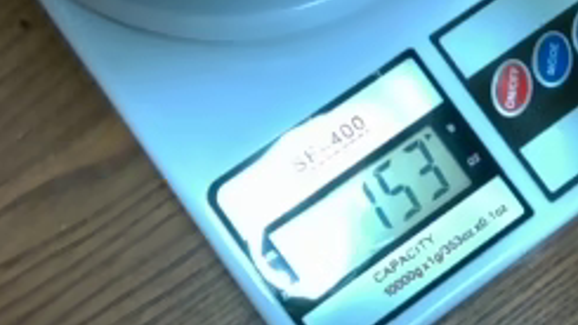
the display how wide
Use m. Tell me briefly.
About 0.02 m across.

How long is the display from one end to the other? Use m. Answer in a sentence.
It comes to about 0.05 m.

